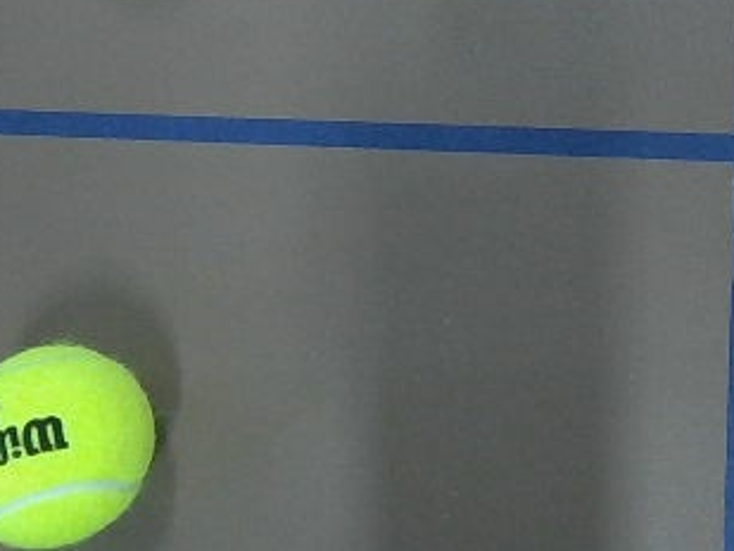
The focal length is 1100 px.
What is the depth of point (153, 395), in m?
0.419
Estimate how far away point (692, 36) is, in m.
0.403
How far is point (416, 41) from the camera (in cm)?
41.9
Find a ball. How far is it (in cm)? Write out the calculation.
Location: (51, 438)
Endpoints: (48, 345), (48, 547)
Span in the image = 547 - 345 = 202 px
Actual span ≈ 6.6 cm
Depth = focal length · actual span / span in the image = 1100 · 6.6 / 202 = 35.9 cm
